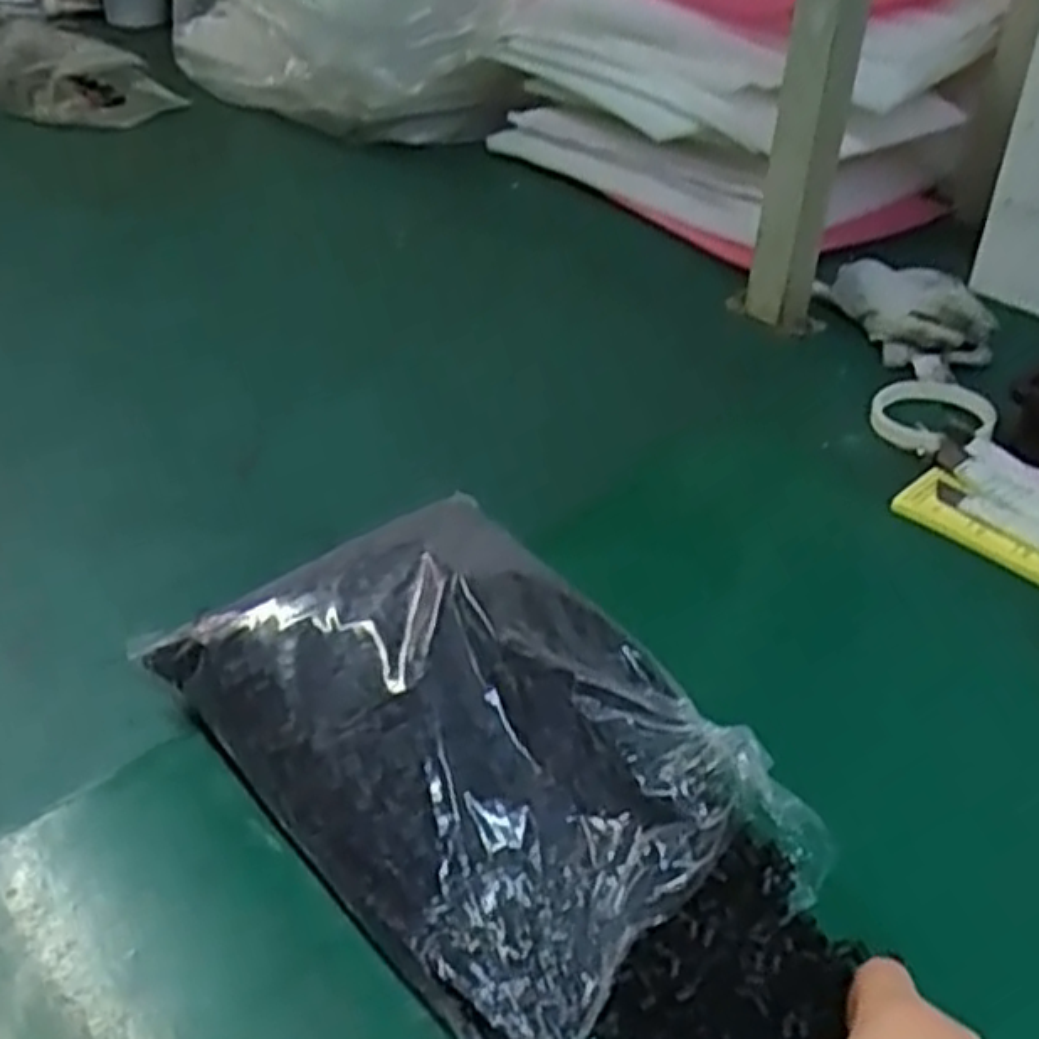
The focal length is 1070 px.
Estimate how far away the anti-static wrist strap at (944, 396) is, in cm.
79.3
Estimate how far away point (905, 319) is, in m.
0.887
